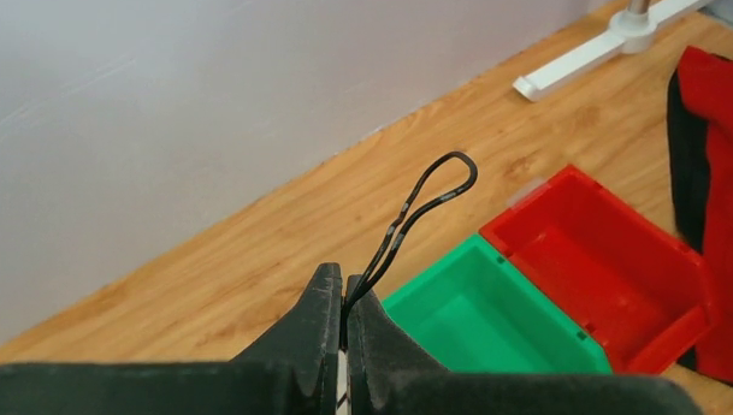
> Work out whether point (356, 318) or point (573, 327) is the more distant one.
Farther: point (573, 327)
> I need the actual distance from point (563, 153) to point (394, 350), not the on-screen one.
The distance is about 57.3 cm.
> Depth difference? point (612, 226) vs. point (394, 350).
40.3 cm behind.
> Estimate depth: point (648, 372).
That's 42.6 cm.
> Point (612, 226) to point (573, 327), how far?
Roughly 12.9 cm.
> From where this photo was taken, how far away is point (563, 153)?
60.9 cm.
> In this picture, how far from the camera is point (729, 188)?
I'd say 53.3 cm.
